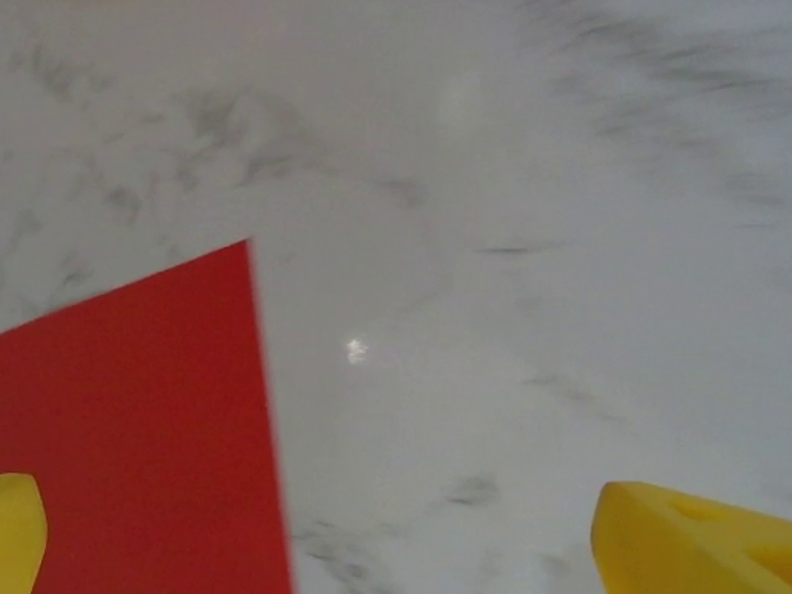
The red paper at column 117, row 441: still ahead of the fingertips after they advance 20cm in the direction they face? True or false? False
Does the red paper at column 117, row 441 lie on the left-hand or right-hand side of the gripper? Answer in a sentence. With respect to the fingers, the red paper at column 117, row 441 is located on the left.
